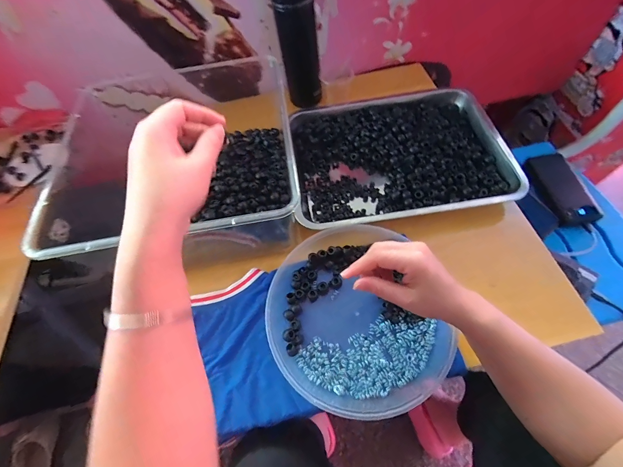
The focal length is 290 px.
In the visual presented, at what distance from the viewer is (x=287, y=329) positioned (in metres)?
0.38

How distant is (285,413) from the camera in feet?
1.13

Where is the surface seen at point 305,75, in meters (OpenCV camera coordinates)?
(-0.011, -0.321, 0.589)

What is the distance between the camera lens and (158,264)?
0.21 meters

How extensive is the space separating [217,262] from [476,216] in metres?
0.47

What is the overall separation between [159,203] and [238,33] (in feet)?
1.72

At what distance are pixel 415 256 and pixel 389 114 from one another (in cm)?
36.2

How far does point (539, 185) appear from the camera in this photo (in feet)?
1.89

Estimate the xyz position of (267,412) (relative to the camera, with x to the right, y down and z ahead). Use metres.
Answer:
(-0.051, 0.209, 0.344)

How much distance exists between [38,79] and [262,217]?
24.38 inches

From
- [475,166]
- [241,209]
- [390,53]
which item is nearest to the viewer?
[241,209]

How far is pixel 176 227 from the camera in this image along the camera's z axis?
8.64 inches

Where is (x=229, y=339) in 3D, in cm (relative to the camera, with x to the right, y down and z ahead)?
(-10.7, 14.0, 38.9)

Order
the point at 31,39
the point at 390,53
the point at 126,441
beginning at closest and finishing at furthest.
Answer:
the point at 126,441, the point at 31,39, the point at 390,53

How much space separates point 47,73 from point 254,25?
41.2 centimetres

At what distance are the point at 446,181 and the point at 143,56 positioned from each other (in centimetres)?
61.3

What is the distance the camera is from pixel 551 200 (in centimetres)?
55.7

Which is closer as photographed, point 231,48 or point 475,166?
point 475,166

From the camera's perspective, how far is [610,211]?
585mm

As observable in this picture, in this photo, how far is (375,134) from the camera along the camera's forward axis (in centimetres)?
51.4

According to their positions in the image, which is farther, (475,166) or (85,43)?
(85,43)

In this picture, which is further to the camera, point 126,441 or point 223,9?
point 223,9

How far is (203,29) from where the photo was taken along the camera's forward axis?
0.56 meters
